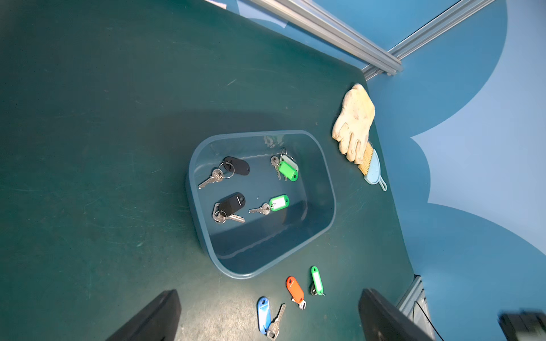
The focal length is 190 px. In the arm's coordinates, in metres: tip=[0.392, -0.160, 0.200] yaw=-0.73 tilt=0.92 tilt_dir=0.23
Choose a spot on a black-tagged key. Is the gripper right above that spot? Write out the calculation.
Black-tagged key: at (239, 164)
Where the gripper would land: (182, 253)
Error right in the picture ~ 0.073 m
Error up in the picture ~ 0.122 m
Picture right, in the arm's axes = (cos(yaw), sin(yaw)) = (cos(-0.73), sin(-0.73)) = (0.745, -0.667)
Picture up, in the arm's axes = (-sin(yaw), cos(yaw)) = (0.667, 0.745)
Move = error right * picture right + error up * picture up = 0.073 * (0.745, -0.667) + 0.122 * (0.667, 0.745) = (0.136, 0.042) m
New position = tip + move = (0.392, -0.160) + (0.136, 0.042) = (0.528, -0.118) m
Length of the move = sqrt(0.136**2 + 0.042**2) = 0.142 m
Lined up (within 0.02 m)? 0.142 >= 0.02, so no
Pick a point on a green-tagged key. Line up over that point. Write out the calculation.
Green-tagged key: at (317, 289)
Where the gripper would land: (182, 253)
Error right in the picture ~ 0.245 m
Error up in the picture ~ -0.077 m
Picture right, in the arm's axes = (cos(yaw), sin(yaw)) = (cos(-0.73), sin(-0.73)) = (0.745, -0.667)
Picture up, in the arm's axes = (-sin(yaw), cos(yaw)) = (0.667, 0.745)
Move = error right * picture right + error up * picture up = 0.245 * (0.745, -0.667) + (-0.077) * (0.667, 0.745) = (0.131, -0.221) m
New position = tip + move = (0.392, -0.160) + (0.131, -0.221) = (0.523, -0.381) m
Length of the move = sqrt(0.131**2 + (-0.221)**2) = 0.257 m
Lined up before the move (within 0.02 m)? 0.257 >= 0.02, so no
